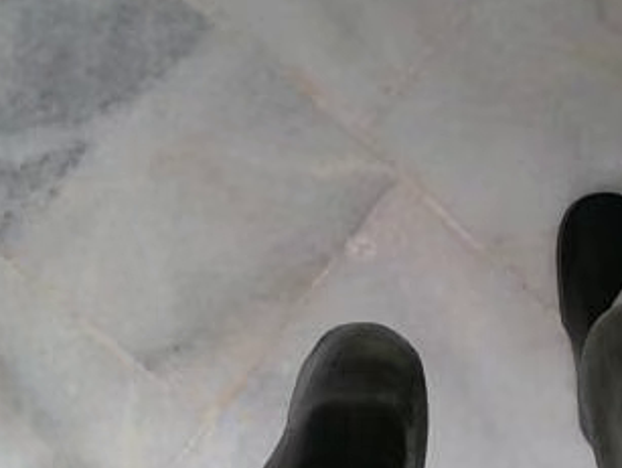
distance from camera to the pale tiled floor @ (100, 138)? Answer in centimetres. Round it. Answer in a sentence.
The camera sees the pale tiled floor @ (100, 138) at a depth of 67 cm.
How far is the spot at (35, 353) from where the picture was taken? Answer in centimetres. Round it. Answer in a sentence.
Along the camera's viewing axis, the spot at (35, 353) is 69 cm out.
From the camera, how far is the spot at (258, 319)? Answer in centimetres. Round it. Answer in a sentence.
The camera sees the spot at (258, 319) at a depth of 65 cm.
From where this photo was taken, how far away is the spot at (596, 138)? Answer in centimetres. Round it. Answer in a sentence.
Relative to the camera, the spot at (596, 138) sits at a depth of 59 cm.
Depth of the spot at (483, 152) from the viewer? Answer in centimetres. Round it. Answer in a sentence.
The spot at (483, 152) is at a depth of 61 cm.
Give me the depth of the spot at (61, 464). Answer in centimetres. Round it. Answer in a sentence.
Relative to the camera, the spot at (61, 464) sits at a depth of 69 cm.
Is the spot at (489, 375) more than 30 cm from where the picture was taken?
Yep.
